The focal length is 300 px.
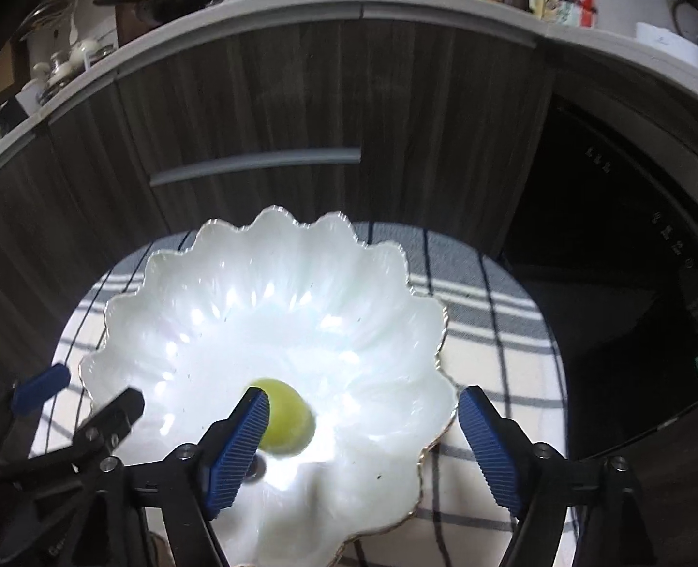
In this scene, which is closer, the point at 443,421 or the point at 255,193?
the point at 443,421

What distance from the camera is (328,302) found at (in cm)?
26.0

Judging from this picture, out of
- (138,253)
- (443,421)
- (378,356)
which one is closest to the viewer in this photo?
(443,421)

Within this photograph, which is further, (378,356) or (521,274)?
(521,274)

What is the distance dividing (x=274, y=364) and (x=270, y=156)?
1.876ft

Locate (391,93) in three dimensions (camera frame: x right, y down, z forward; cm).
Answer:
(8.1, -39.9, 52.8)

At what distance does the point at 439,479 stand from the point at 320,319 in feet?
0.539

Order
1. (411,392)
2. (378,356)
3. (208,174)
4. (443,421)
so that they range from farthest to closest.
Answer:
(208,174)
(378,356)
(411,392)
(443,421)

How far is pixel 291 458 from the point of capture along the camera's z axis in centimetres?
18.3

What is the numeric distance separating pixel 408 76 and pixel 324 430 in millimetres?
624

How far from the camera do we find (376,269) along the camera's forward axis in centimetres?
23.6

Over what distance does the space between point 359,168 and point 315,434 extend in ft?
2.011

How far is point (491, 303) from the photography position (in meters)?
0.275

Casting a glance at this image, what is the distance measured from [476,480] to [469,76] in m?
0.672

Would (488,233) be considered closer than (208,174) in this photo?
No

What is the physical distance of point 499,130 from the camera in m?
0.555

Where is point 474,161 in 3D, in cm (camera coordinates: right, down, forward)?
(29.5, -29.7, 62.7)

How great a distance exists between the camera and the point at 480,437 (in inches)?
3.31

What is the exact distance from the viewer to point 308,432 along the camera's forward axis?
0.632ft

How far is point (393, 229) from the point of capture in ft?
1.164

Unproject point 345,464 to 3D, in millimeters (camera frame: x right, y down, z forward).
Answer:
(-4, 122, 177)

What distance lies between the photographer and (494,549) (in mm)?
128

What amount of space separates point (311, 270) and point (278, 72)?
500 millimetres
